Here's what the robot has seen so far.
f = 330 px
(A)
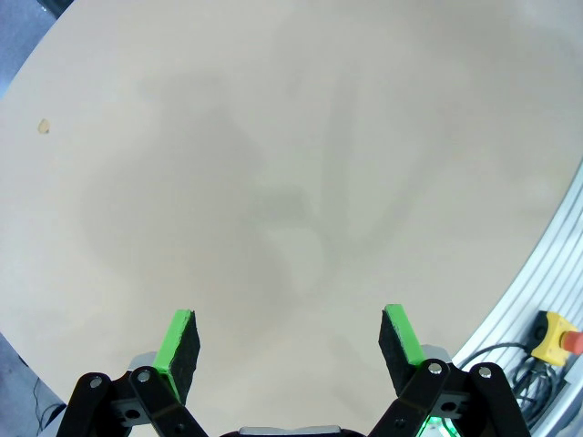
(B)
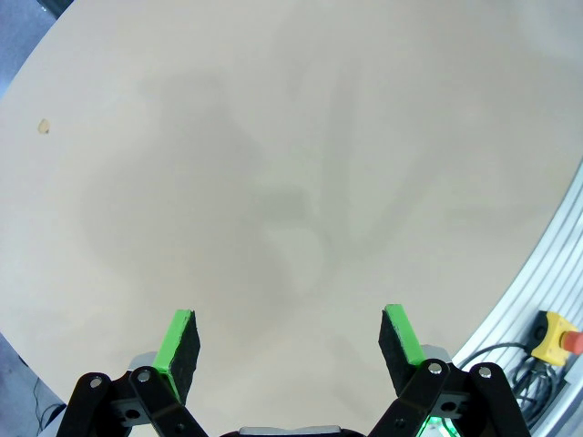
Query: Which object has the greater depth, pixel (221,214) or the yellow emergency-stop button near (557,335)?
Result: the yellow emergency-stop button near (557,335)
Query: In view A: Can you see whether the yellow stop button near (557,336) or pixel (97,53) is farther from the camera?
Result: the yellow stop button near (557,336)
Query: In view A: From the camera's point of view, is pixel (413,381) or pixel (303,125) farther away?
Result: pixel (303,125)
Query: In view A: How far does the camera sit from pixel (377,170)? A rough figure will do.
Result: 0.29 meters
